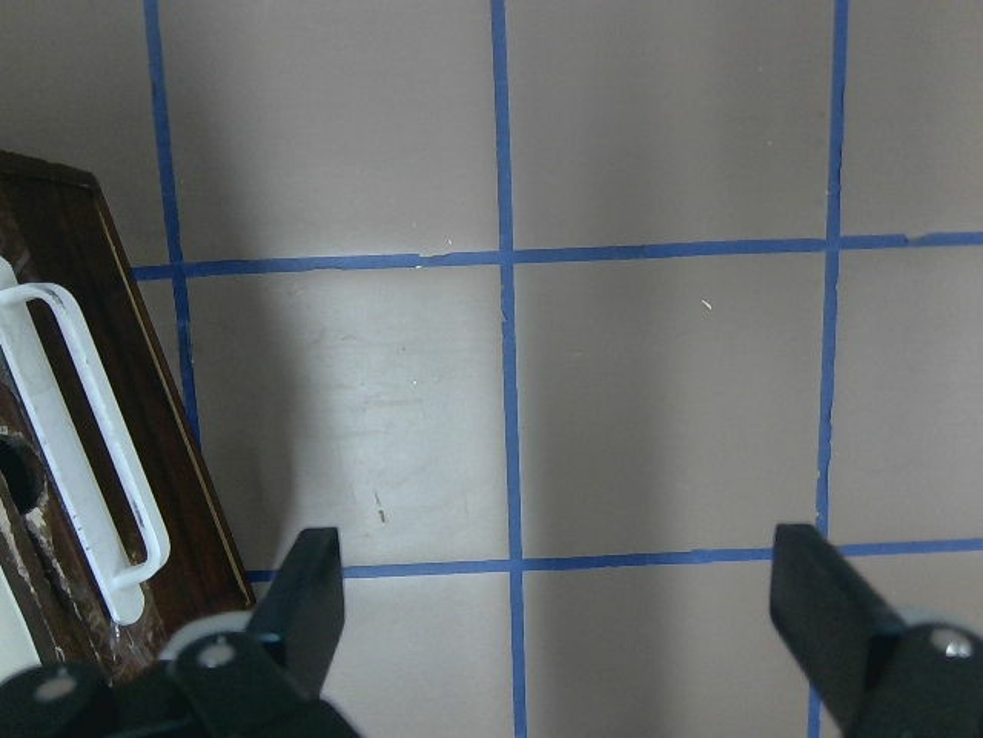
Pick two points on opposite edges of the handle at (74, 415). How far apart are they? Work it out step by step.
Real size: about 16.1 cm
Opposite edges: (23, 284), (140, 582)
Apparent size = sqrt((140 - 23)^2 + (582 - 284)^2) = 320 px
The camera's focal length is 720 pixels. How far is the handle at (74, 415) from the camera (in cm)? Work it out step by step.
Depth = focal length * real size / apparent size = 720 * 16.1 / 320 = 36.2 cm
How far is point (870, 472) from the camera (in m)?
0.55
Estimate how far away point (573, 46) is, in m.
0.49
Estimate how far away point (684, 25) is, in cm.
49.3
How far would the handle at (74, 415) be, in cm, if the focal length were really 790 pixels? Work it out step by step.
Depth = focal length * real size / apparent size = 790 * 16.1 / 320 = 39.7 cm
